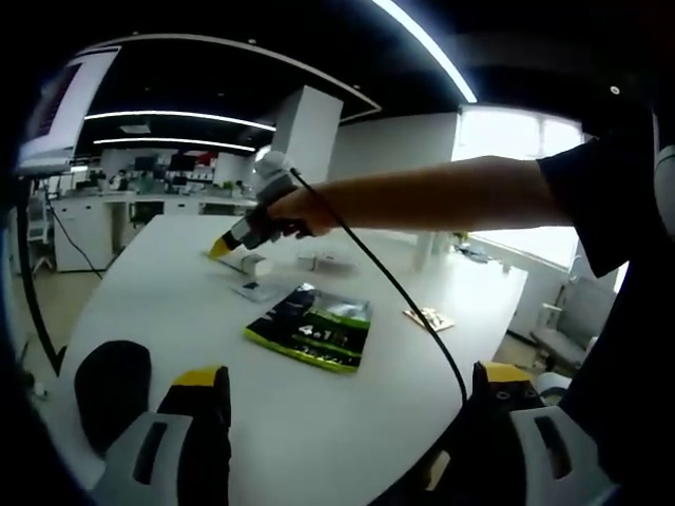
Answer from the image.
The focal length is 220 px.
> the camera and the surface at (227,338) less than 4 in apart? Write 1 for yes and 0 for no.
0
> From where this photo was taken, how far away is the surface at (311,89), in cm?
around 239 cm
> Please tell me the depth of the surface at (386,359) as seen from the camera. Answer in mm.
around 207 mm
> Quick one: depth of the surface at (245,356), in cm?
around 17 cm
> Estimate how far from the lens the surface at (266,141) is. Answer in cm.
around 485 cm
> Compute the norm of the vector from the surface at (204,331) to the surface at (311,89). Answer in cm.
around 339 cm
